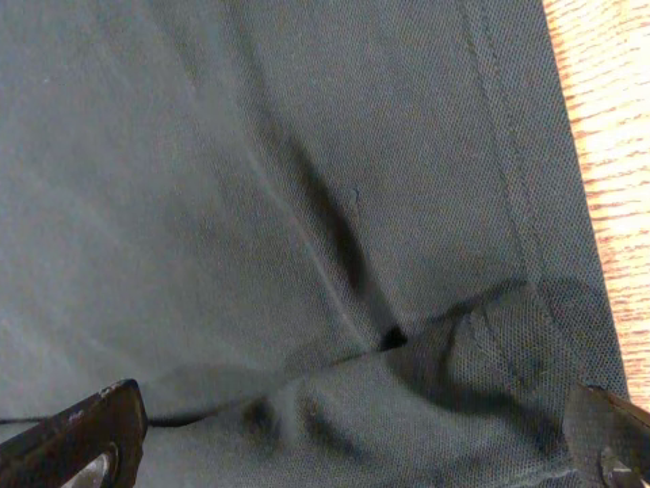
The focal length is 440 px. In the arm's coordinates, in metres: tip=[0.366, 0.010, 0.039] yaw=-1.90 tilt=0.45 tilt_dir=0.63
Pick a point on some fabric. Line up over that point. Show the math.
Fabric: at (263, 217)
Going straight down, the gripper lands at: (421, 329)
Offset right in the image: about -0.060 m
Offset up in the image: about 0.032 m
Image right, in the arm's axes = (cos(yaw), sin(yaw)) = (cos(-1.90), sin(-1.90)) = (-0.323, -0.946)
Image up, in the arm's axes = (-sin(yaw), cos(yaw)) = (0.946, -0.323)
Move = offset right * image right + offset up * image up = -0.060 * (-0.323, -0.946) + 0.032 * (0.946, -0.323) = (0.050, 0.046) m
New position = tip + move = (0.366, 0.010) + (0.050, 0.046) = (0.416, 0.056) m
Distance to move = sqrt(0.050^2 + 0.046^2) = 0.068 m
Lined up before moving (within 0.02 m)? 0.068 >= 0.02, so no
